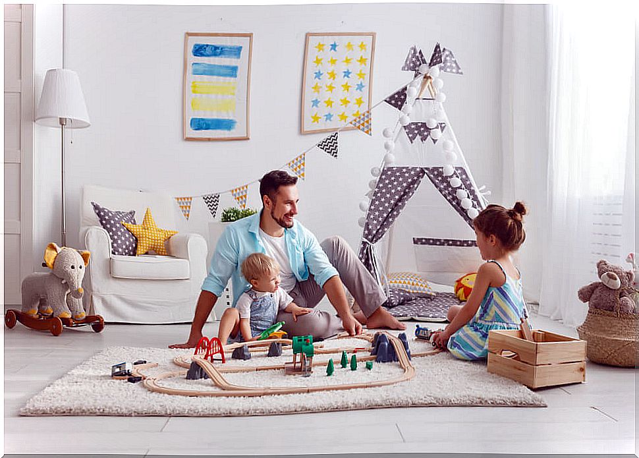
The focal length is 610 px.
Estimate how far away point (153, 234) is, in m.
3.346
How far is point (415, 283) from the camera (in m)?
3.594
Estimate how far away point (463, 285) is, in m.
3.406
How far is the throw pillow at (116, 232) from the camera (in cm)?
326.2
